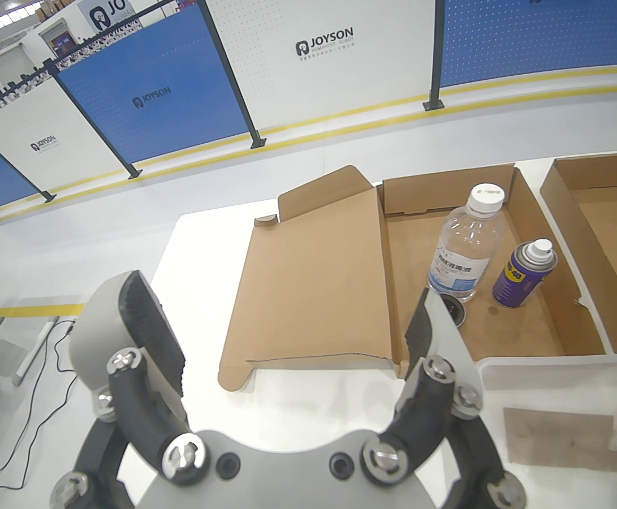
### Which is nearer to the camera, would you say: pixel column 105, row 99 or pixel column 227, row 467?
pixel column 227, row 467

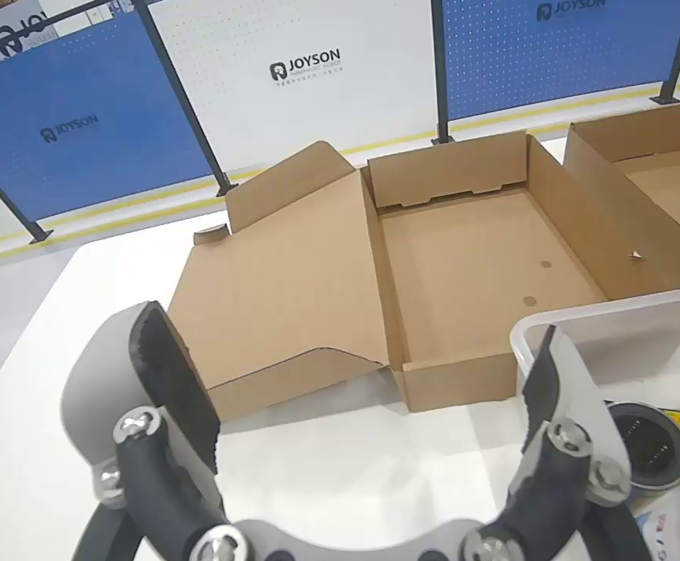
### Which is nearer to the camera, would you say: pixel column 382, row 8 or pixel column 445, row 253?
pixel column 445, row 253

